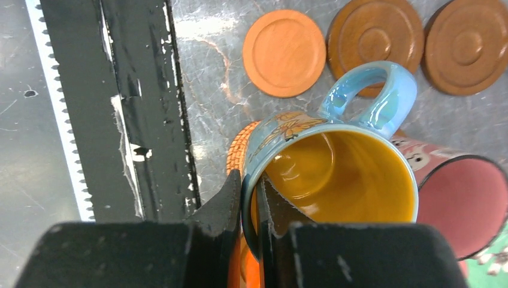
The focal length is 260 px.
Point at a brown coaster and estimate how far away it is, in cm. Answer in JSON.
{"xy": [376, 28], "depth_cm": 27.9}
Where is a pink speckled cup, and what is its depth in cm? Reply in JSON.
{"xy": [460, 179], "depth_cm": 20.7}
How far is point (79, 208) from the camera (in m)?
0.285
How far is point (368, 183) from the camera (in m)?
0.151
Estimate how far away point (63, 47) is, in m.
0.251
